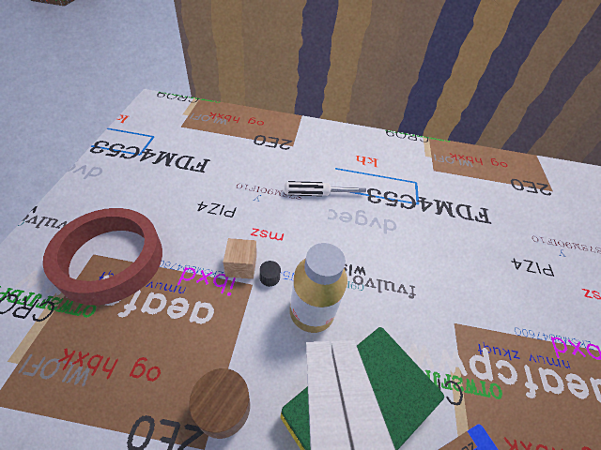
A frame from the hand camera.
Operator: Give me the depth of the surface at 90,64.
Robot: Approx. 201.2 centimetres
Operator: Depth order question: does the screwdriver at 315,188 come after the sponge at 391,389 going away from the camera?
Robot: Yes
Operator: Out of the cap at 269,273 and the bottle at 318,288, which is closer in?
Robot: The bottle
Operator: depth check: the cylinder at 220,403 beyond the surface at 91,366?
Robot: No
Operator: does the camera sit more than 18 centimetres from the block at 239,258
Robot: Yes
